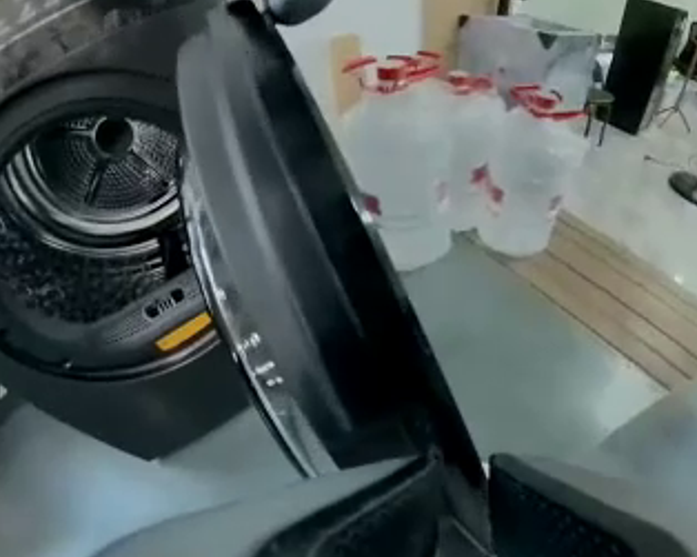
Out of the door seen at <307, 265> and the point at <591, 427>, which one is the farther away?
The point at <591, 427> sits farther back.
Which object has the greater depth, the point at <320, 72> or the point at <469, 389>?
It's the point at <320, 72>.
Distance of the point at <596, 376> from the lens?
645 mm, roughly.
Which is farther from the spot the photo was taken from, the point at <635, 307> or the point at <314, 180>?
The farther one is the point at <635, 307>.
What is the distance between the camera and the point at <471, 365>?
I'd estimate 731 mm.
